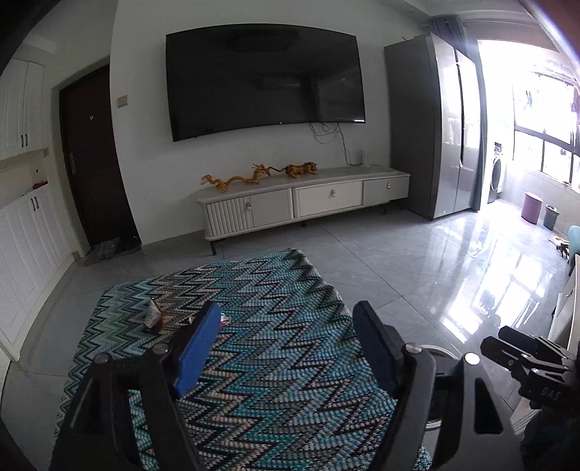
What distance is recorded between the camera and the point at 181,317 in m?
0.39

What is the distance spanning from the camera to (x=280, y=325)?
367 millimetres

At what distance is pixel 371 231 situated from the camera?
165.3cm

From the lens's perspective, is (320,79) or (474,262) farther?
(320,79)

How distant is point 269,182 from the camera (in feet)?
5.01

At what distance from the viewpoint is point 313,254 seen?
56.10 inches

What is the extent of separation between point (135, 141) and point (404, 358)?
1.80m

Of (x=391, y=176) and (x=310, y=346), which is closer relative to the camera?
(x=310, y=346)

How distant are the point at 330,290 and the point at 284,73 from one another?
1.63m

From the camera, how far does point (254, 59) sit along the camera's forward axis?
46.65 inches

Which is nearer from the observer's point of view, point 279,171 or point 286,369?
point 286,369

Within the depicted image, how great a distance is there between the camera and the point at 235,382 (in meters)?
0.27

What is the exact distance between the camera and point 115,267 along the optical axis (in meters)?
1.43

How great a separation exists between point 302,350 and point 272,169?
150.1 cm

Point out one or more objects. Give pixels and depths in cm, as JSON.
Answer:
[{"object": "zigzag rug", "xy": [276, 290], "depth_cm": 44.8}]

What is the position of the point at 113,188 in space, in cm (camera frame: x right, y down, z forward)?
(-176.3, -56.7, 170.3)

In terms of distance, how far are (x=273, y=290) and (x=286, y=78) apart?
62.84 inches

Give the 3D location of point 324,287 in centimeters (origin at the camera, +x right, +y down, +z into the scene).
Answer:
(7.4, 8.5, 42.5)
